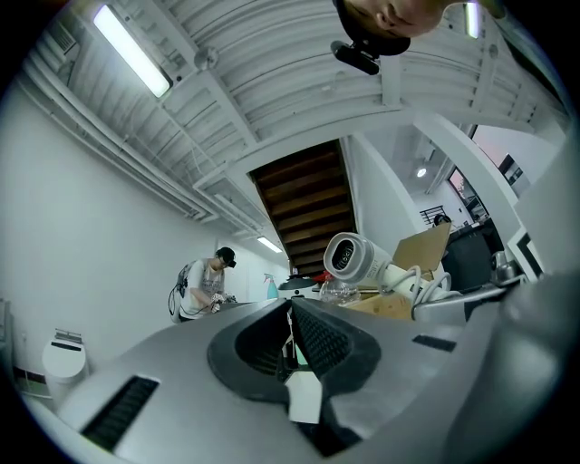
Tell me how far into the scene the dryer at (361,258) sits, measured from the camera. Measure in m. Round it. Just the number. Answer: 0.15
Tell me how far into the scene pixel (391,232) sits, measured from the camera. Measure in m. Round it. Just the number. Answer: 1.12
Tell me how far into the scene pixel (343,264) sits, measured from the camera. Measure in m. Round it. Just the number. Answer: 0.17
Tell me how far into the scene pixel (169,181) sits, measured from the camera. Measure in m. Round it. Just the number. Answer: 1.39
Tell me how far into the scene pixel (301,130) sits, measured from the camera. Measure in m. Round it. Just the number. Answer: 1.26
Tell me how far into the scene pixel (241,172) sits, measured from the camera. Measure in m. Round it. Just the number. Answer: 1.66
